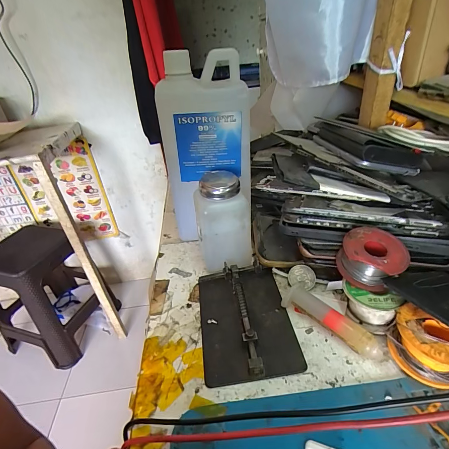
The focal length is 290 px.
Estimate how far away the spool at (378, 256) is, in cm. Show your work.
Endpoints: (342, 241), (407, 268)
Actual size ≈ 6.3 cm
Size in pixels = √((407 - 342)² + (268 - 241)²) = 70 px
Distance from the camera = focal length × actual size / size in pixels = 290 × 6.3 / 70 = 26.1 cm
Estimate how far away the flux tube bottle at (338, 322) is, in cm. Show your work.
Endpoints: (285, 293), (383, 354)
Actual size ≈ 9.8 cm
Size in pixels = √((383 - 285)² + (354 - 293)²) = 115 px
Distance from the camera = focal length × actual size / size in pixels = 290 × 9.8 / 115 = 24.7 cm
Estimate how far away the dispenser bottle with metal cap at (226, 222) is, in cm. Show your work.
Endpoints: (217, 170), (229, 267)
Actual size ≈ 10.4 cm
Size in pixels = √((229 - 217)² + (267 - 170)²) = 98 px
Distance from the camera = focal length × actual size / size in pixels = 290 × 10.4 / 98 = 30.8 cm
